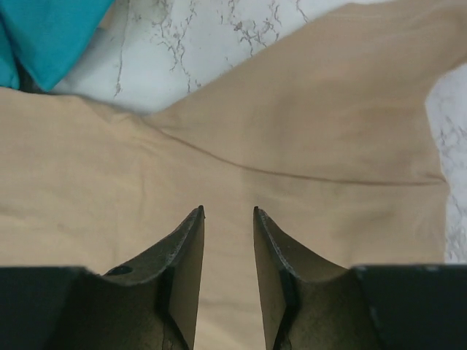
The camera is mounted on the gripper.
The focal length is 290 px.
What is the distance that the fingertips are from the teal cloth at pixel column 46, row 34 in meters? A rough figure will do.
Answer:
around 0.15 m
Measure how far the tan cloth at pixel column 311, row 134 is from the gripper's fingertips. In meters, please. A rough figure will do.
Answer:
around 0.09 m
